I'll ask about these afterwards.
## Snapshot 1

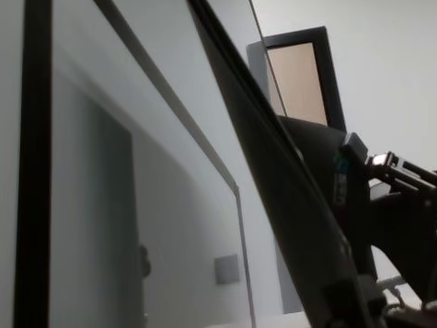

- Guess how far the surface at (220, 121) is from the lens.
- About 18.1 inches
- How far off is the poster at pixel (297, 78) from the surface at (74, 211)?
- About 68.3 inches
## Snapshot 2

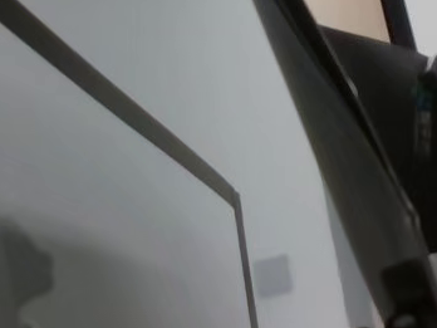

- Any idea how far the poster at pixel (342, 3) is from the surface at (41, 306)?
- About 67.5 inches
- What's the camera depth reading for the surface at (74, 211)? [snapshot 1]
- About 7.2 inches
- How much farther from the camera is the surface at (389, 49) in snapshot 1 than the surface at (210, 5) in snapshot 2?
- 52.3 inches
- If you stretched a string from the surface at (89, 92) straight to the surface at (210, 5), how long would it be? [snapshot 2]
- About 10.0 inches
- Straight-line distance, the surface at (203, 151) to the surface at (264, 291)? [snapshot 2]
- About 4.7 inches
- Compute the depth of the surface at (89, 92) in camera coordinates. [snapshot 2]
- About 12.2 inches
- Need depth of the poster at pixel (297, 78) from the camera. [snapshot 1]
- About 73.3 inches
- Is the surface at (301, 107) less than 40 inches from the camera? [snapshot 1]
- No
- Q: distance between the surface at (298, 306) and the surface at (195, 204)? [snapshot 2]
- About 8.8 inches
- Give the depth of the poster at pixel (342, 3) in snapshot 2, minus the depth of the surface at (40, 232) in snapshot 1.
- 67.0 inches
